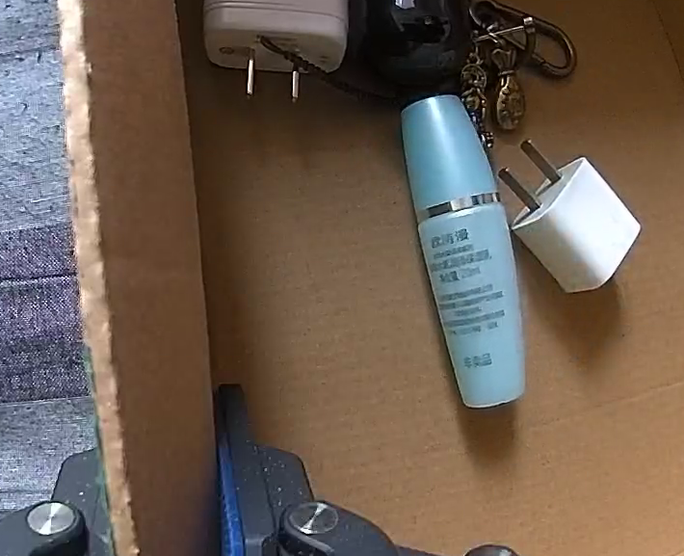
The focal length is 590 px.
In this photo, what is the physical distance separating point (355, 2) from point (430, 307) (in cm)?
9.3

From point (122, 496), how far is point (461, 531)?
148 mm

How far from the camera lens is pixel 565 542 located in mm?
187

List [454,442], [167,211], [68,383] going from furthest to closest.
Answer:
[454,442] → [68,383] → [167,211]

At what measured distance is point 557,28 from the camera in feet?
0.649

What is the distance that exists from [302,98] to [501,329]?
9.1 cm

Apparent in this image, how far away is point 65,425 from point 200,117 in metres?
0.103

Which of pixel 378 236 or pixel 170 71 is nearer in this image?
pixel 170 71

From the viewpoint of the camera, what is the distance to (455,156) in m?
0.163

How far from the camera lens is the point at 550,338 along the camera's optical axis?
0.622 feet

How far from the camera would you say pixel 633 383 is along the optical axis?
0.196 m

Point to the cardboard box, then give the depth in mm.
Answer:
[109,163], 66 mm

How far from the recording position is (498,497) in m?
0.183

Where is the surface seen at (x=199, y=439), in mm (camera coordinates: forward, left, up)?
(90, 22, -26)

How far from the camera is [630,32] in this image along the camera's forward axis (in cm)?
20.9

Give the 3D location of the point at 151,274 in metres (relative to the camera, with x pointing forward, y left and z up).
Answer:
(0.077, 0.026, 0.000)

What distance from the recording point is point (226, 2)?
15.2 centimetres

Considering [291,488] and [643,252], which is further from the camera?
[643,252]
